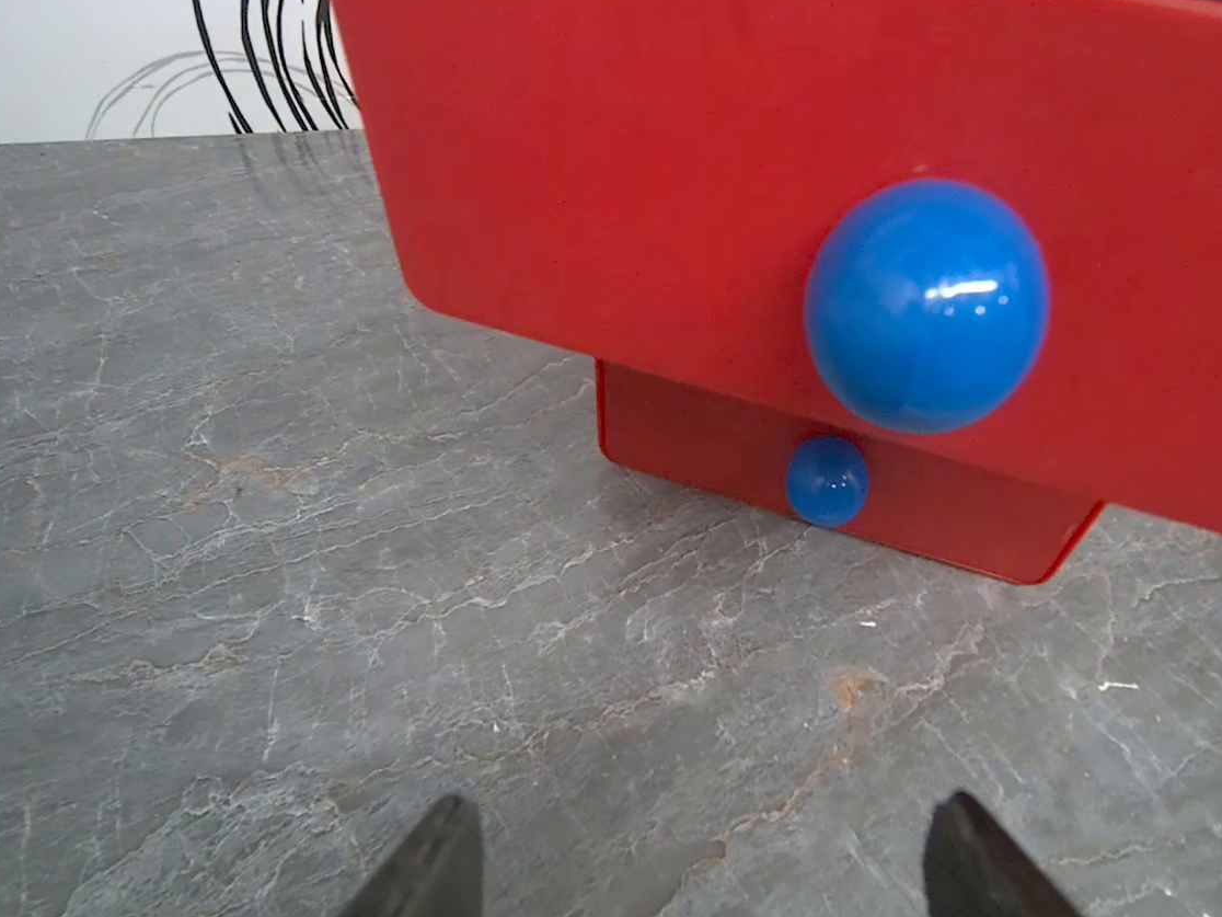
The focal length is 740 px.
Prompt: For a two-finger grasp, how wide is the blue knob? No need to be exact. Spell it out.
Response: Thirty millimetres.

